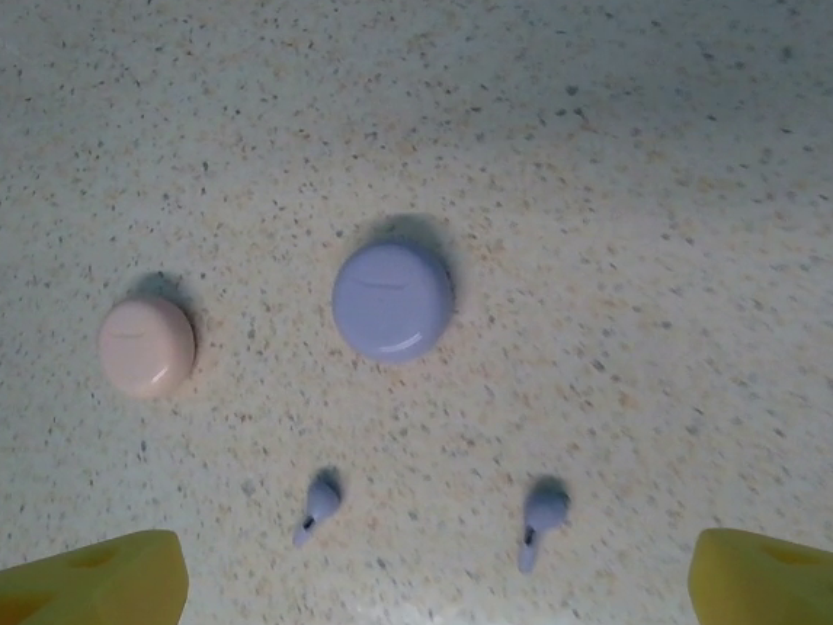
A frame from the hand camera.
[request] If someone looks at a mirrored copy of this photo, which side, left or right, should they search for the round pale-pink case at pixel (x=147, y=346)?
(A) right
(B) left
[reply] A
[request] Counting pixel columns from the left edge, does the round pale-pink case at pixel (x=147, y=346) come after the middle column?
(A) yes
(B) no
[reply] B
